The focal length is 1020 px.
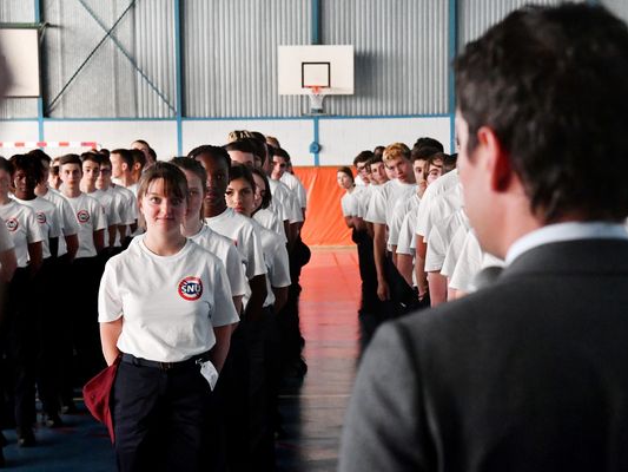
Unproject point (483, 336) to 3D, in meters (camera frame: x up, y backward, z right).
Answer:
(-0.12, -1.21, 0.20)

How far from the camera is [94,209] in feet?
31.2

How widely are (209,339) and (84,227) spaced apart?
200 inches

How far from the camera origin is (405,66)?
2352 centimetres

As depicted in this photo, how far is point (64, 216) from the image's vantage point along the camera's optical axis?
8507 mm

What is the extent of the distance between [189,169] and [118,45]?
18834 mm

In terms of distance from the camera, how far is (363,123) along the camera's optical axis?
2334 cm

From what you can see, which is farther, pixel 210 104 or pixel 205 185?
pixel 210 104

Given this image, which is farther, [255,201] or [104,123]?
[104,123]

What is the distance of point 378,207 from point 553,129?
9.80 meters

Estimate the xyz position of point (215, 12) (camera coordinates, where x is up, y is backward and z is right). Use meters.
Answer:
(5.09, -23.30, -2.25)

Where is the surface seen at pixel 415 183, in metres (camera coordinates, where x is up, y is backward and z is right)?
(0.53, -10.34, 1.02)

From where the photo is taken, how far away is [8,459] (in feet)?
22.1

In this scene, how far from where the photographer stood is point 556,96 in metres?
1.21

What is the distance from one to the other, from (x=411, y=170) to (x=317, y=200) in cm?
1243

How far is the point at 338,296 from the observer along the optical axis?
48.5 feet

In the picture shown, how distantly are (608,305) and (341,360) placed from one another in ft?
28.9

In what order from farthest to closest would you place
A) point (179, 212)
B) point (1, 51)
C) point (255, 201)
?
point (255, 201)
point (179, 212)
point (1, 51)

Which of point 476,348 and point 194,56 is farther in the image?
point 194,56

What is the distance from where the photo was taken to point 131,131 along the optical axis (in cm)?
2317

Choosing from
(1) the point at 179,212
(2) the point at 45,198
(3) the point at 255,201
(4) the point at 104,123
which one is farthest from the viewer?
(4) the point at 104,123

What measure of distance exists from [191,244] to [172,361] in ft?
1.84

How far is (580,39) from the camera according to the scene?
123cm
